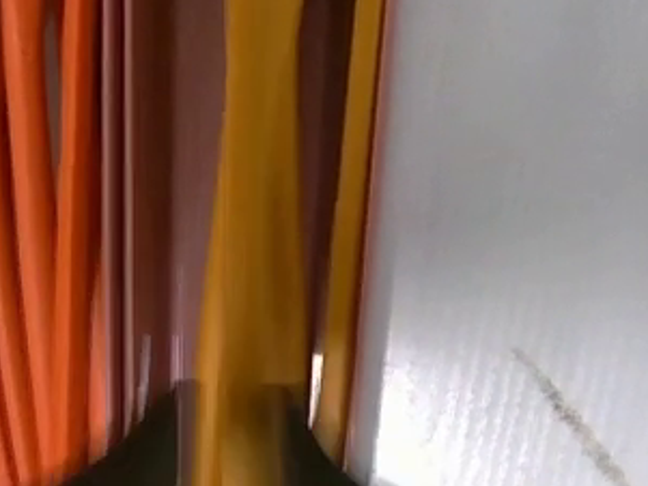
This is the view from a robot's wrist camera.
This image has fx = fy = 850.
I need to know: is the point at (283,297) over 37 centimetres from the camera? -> No.
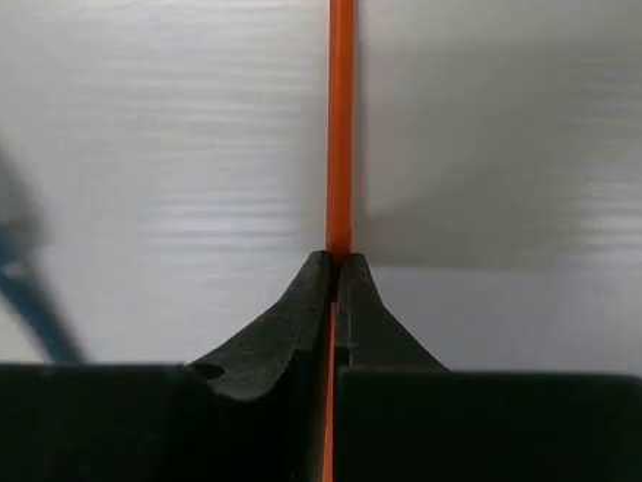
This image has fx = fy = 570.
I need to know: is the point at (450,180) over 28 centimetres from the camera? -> No.
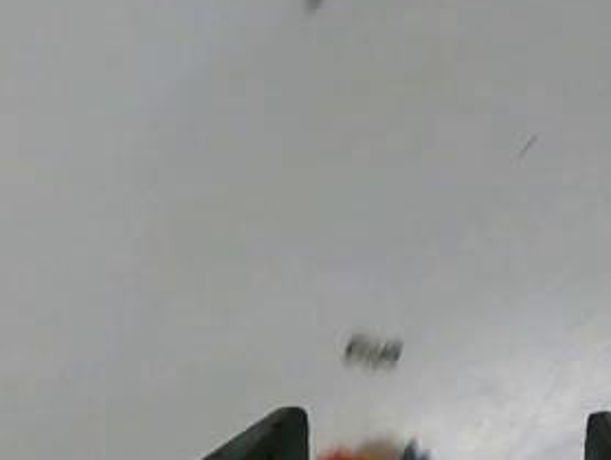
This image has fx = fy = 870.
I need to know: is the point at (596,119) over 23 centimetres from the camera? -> Yes.
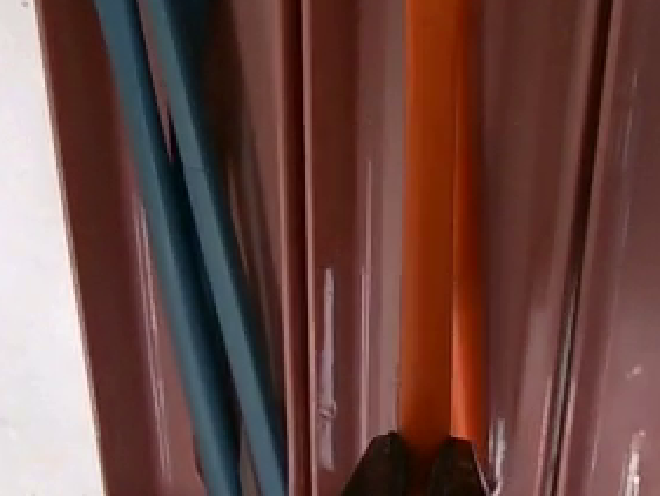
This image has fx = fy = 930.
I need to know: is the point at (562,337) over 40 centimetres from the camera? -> No.
